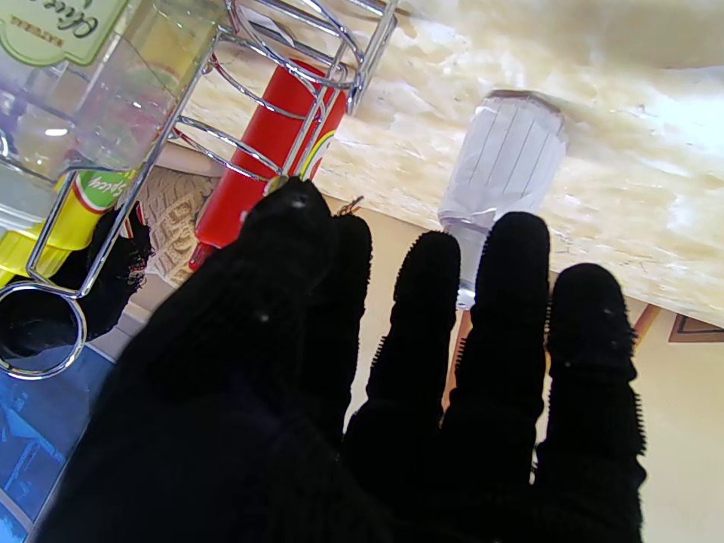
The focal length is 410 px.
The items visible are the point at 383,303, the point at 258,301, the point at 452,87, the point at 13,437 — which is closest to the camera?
the point at 258,301

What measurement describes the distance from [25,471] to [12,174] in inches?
23.85

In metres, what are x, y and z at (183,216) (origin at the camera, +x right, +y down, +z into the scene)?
(-0.260, -0.080, 0.600)

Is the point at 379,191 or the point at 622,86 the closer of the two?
the point at 622,86

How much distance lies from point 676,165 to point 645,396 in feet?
0.944

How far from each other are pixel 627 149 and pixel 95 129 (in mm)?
206

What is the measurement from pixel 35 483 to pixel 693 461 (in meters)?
0.732

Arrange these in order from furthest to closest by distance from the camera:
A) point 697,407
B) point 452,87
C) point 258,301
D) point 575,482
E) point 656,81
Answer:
point 697,407
point 452,87
point 656,81
point 575,482
point 258,301

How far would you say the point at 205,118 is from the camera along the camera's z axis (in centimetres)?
42.7

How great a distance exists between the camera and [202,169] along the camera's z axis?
62.9cm

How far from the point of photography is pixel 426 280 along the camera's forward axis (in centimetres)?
13.0

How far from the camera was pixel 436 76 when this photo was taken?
0.191m

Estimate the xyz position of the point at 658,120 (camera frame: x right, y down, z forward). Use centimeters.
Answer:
(11.3, -5.7, 15.7)

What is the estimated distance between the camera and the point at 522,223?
0.123m

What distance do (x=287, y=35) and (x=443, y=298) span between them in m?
0.160

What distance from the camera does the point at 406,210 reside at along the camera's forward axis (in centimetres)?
42.4

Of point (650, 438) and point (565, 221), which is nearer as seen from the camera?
point (565, 221)

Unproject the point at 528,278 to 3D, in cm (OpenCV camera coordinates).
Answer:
(4.7, 0.2, 11.7)

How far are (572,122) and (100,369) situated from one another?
588 mm

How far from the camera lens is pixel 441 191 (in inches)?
12.93

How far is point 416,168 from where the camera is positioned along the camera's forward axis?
1.004 feet

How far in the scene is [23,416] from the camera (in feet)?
1.817
